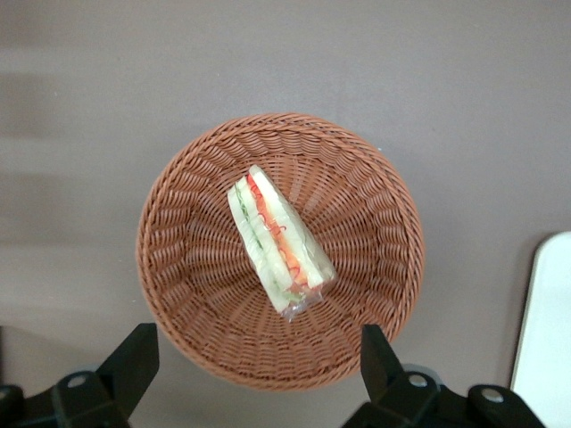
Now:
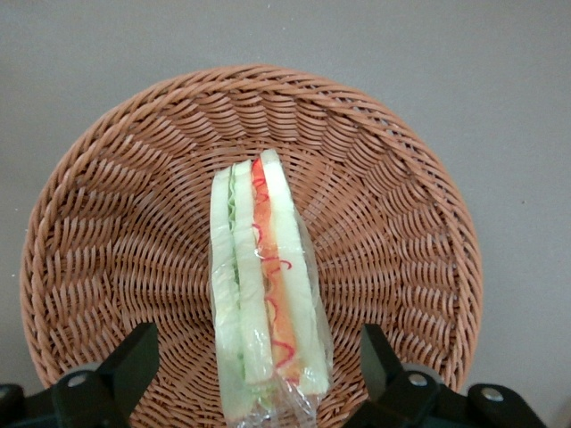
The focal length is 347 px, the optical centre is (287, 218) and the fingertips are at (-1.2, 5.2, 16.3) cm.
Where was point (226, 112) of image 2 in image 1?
[219, 154]
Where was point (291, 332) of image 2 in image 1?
[295, 259]
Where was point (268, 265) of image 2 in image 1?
[273, 232]
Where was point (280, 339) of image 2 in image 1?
[291, 266]
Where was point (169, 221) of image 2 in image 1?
[212, 231]
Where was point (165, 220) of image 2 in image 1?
[209, 232]
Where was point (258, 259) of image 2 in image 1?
[267, 230]
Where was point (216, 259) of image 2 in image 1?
[245, 240]
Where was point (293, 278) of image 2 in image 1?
[288, 233]
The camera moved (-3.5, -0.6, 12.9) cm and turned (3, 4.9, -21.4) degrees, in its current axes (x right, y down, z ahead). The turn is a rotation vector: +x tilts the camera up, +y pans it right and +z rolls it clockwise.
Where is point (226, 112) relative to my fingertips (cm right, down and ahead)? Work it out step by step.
Same point in image 1: (219, 154)
Lens distortion: small
Corrected for the turn = (219, 154) rotated by (-3, -4.9, 21.4) degrees = (214, 145)
Shift in y = 145 - 112 = 33 px
Pixels from centre = 145 - 218 = -73 px
Depth = (focal length * move down - pixels from centre * move ahead) / shift = (347 * (-0.6) - (-73) * 12.9) / 33 = (-208.2 - (-941.7)) / 33 = 733.5 / 33 = 22.2 cm
Right of the camera = (x - centre x) * depth / focal length = (226 - 287) * 22.2 / 347 = -3.9 cm
Down from the camera = (y - centre y) * depth / focal length = (112 - 218) * 22.2 / 347 = -6.8 cm
Offset = (right, down, depth) - fingertips = (-3.9, -6.8, 22.2) - (-1.2, 5.2, 16.3) = (-2.7, -12.0, 5.9) cm
Is that point where the fingertips would close? no
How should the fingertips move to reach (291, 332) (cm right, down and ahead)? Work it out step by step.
Same point in image 1: (295, 259)
Lens distortion: small
Corrected for the turn = (295, 259) rotated by (-3, -4.9, 21.4) degrees = (247, 272)
Shift in y = 272 - 332 = -60 px
Pixels from centre = 272 - 218 = 54 px
Depth = (focal length * move down - pixels from centre * move ahead) / shift = (347 * (-0.6) - 54 * 12.9) / (-60) = (-208.2 - 696.6) / (-60) = -904.8 / (-60) = 15.1 cm
Right of the camera = (x - centre x) * depth / focal length = (291 - 287) * 15.1 / 347 = 0.2 cm
Down from the camera = (y - centre y) * depth / focal length = (332 - 218) * 15.1 / 347 = 5.0 cm
Offset = (right, down, depth) - fingertips = (0.2, 5.0, 15.1) - (-1.2, 5.2, 16.3) = (1.4, -0.2, -1.2) cm
Is that point where the fingertips would close? yes
